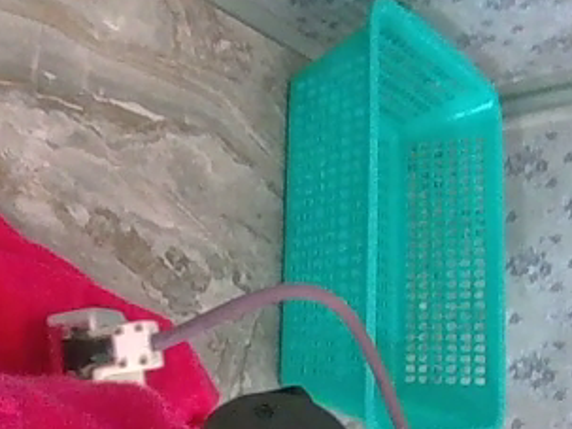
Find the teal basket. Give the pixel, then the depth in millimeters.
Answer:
(399,218), 801 millimeters

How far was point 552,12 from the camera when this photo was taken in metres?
0.71

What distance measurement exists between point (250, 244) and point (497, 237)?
0.28 meters

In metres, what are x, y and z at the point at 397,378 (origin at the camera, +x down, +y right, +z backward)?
(0.168, 0.112, -0.759)

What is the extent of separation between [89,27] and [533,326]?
0.58 meters

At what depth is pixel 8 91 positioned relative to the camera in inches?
17.11

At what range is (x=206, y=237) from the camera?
22.14 inches

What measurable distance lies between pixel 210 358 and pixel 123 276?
104mm

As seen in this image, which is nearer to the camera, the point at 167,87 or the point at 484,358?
the point at 167,87

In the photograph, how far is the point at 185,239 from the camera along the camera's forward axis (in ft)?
1.78

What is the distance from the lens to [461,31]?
74.0 cm

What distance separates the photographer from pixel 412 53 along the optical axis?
2.243ft

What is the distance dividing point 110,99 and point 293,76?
212 mm

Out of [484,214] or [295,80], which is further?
[484,214]

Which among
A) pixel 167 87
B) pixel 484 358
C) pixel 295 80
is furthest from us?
pixel 484 358

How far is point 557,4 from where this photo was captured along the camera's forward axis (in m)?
0.69

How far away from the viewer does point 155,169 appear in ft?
1.73

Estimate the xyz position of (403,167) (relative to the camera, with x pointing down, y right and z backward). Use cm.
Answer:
(-4.9, 12.3, -81.5)
